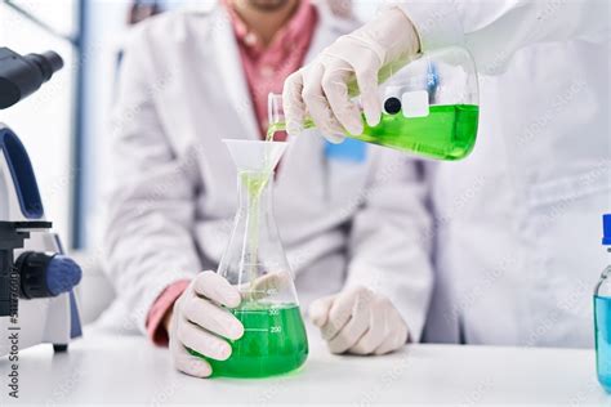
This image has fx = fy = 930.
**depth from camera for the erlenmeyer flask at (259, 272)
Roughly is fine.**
I'd say 99cm.

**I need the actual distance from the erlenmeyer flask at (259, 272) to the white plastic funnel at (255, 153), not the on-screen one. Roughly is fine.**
The distance is about 13cm.

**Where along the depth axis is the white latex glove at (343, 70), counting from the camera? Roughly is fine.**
I'd estimate 97cm.

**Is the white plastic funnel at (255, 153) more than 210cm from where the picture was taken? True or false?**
false

